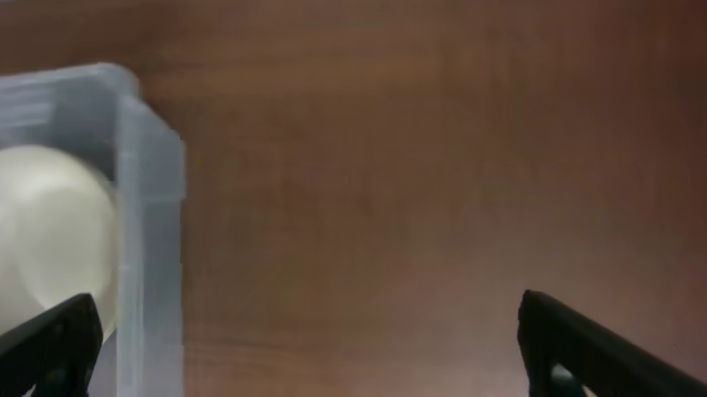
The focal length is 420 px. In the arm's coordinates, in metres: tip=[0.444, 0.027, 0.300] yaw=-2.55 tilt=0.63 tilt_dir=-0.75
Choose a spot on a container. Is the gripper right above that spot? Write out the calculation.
Container: at (73, 109)
Spot straight below the gripper: (354, 260)
Error right in the picture: about -0.237 m
Error up in the picture: about 0.129 m
Picture right, in the arm's axes = (cos(yaw), sin(yaw)) = (cos(-2.55), sin(-2.55)) = (-0.830, -0.558)
Picture up, in the arm's axes = (-sin(yaw), cos(yaw)) = (0.558, -0.830)
Move = error right * picture right + error up * picture up = -0.237 * (-0.830, -0.558) + 0.129 * (0.558, -0.830) = (0.269, 0.025) m
Goal = tip + move = (0.444, 0.027) + (0.269, 0.025) = (0.713, 0.052) m
Distance to move = sqrt(0.269^2 + 0.025^2) = 0.270 m
Lined up (within 0.02 m)? 0.270 >= 0.02, so no
